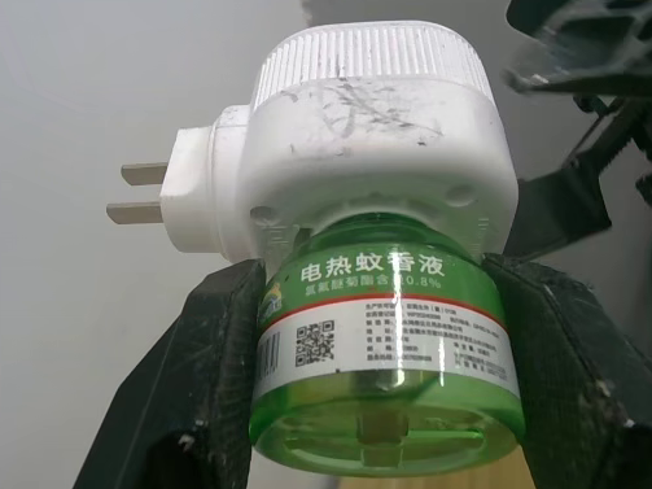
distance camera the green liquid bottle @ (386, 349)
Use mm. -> 66 mm.
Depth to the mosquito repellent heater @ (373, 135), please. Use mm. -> It's 81 mm away.
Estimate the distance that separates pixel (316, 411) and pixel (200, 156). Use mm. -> Approximately 61 mm.
